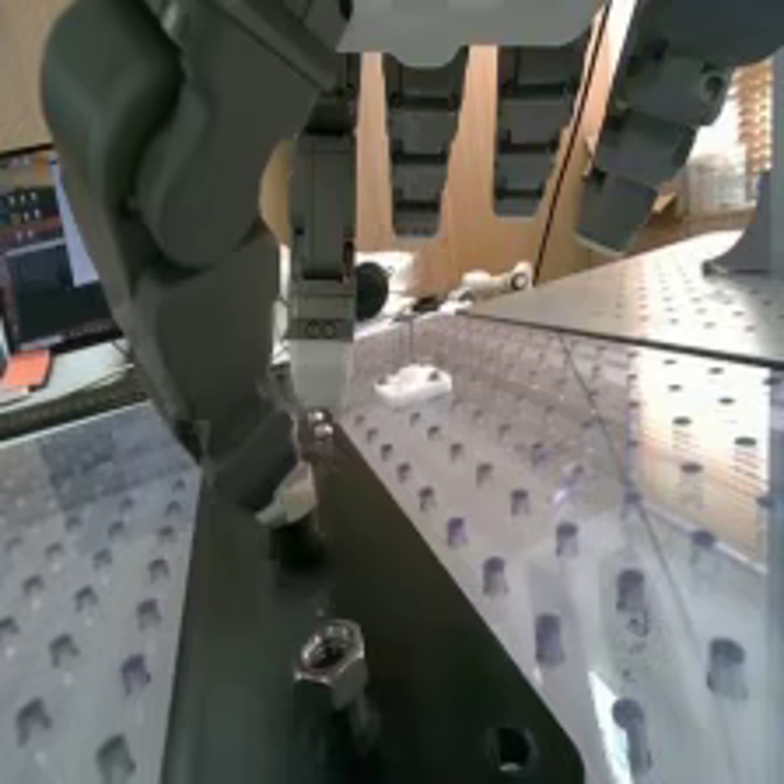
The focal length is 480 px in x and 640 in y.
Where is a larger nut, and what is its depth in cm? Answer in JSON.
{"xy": [334, 666], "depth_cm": 8.3}
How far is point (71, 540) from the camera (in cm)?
21.3
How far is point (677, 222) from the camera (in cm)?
266.8
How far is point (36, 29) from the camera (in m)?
2.318
